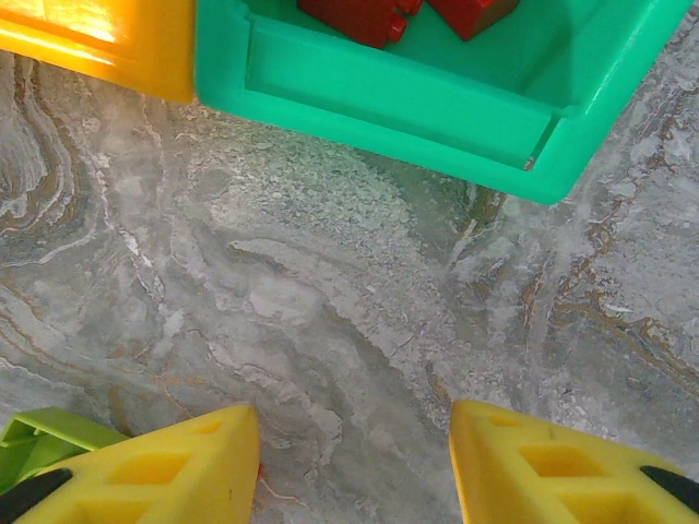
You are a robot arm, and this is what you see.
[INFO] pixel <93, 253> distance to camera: 0.145 m
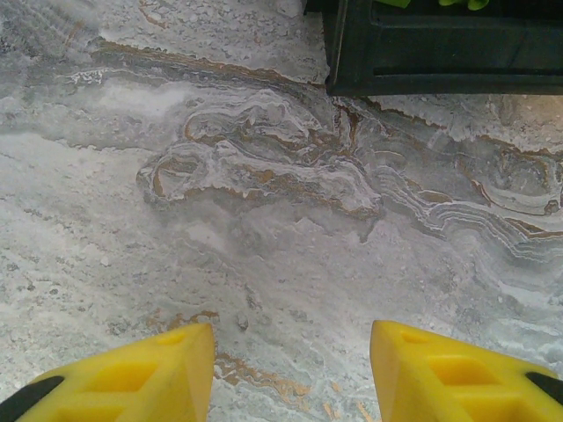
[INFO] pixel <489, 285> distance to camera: 0.162 m
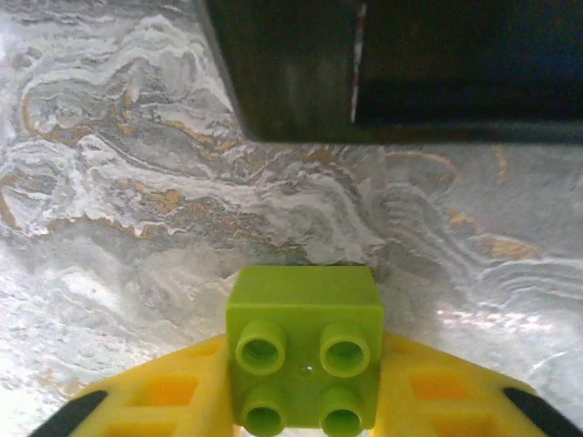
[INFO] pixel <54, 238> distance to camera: 0.094 m
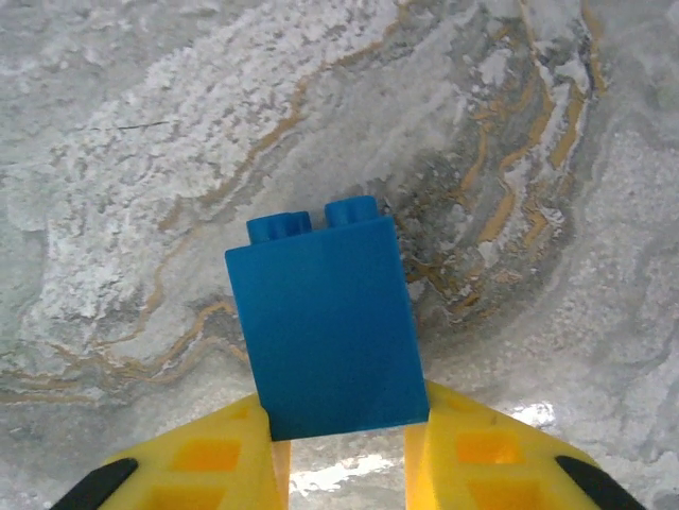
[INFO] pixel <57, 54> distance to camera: 0.110 m
